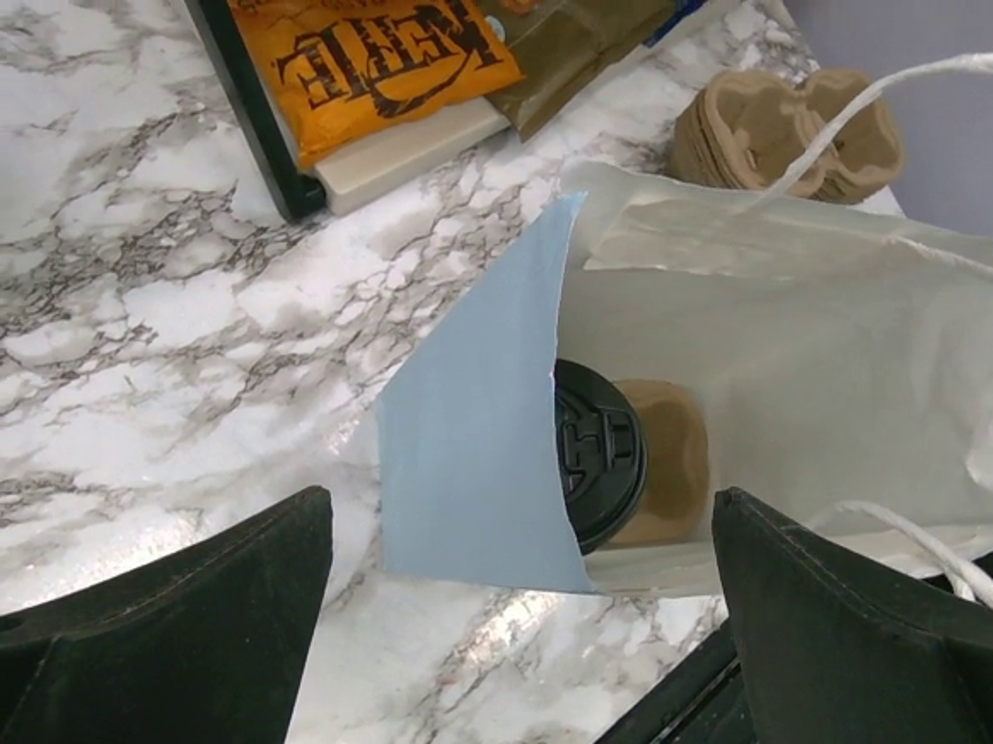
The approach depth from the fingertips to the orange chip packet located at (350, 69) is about 326 mm.
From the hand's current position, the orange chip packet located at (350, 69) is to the left.
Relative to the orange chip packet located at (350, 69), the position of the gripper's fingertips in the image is lower.
